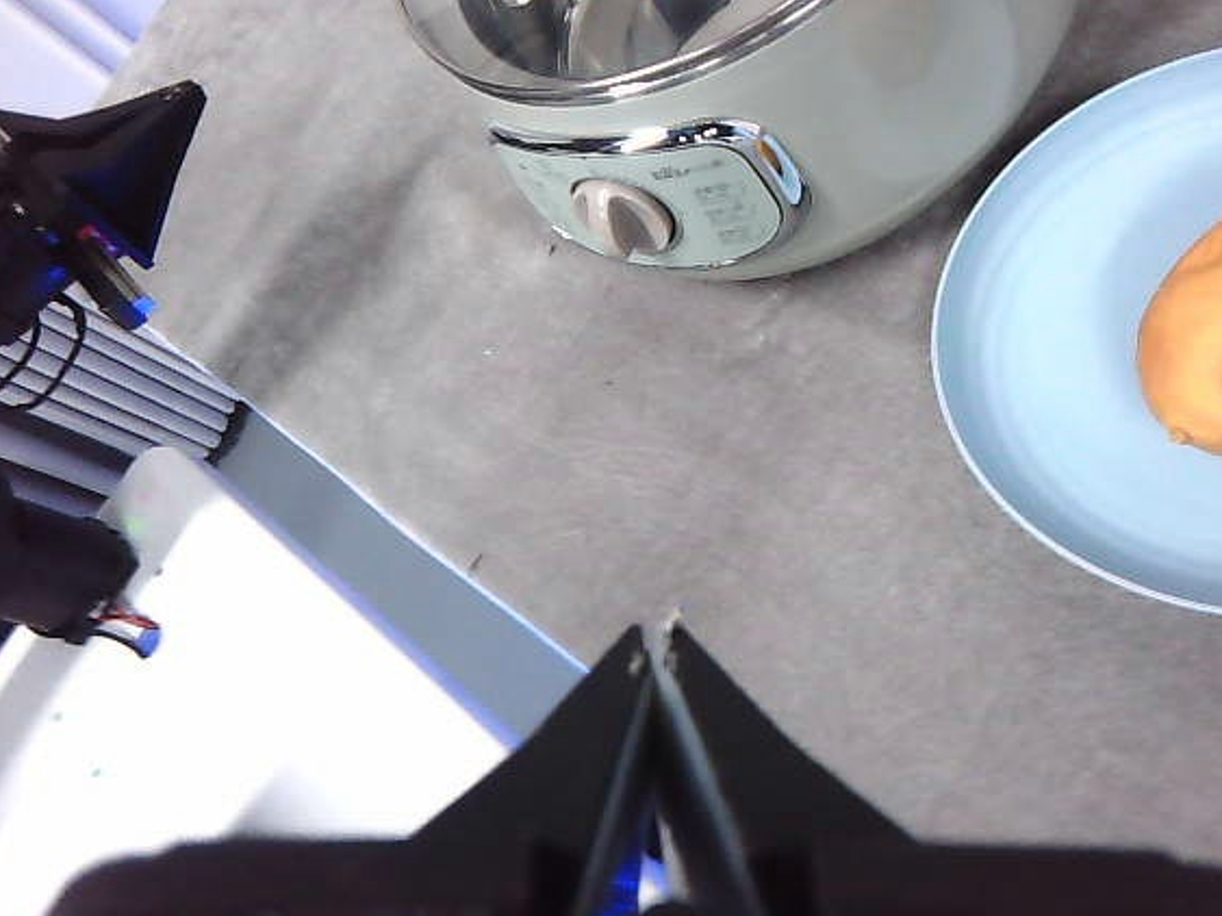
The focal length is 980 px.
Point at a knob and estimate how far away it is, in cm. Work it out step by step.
Location: (630, 224)
Edge pixels: (573, 202), (670, 239)
Apparent size = sqrt((670 - 573)^2 + (239 - 202)^2) = 104 px
Physical size: about 3.8 cm
Distance = focal length * physical size / apparent size = 980 * 3.8 / 104 = 35.8 cm
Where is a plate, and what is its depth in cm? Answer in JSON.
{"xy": [1068, 242], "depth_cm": 36.2}
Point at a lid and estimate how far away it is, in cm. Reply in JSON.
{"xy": [530, 20], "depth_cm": 40.5}
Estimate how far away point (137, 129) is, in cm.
43.1
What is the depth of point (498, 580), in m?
0.430
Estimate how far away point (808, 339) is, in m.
0.405
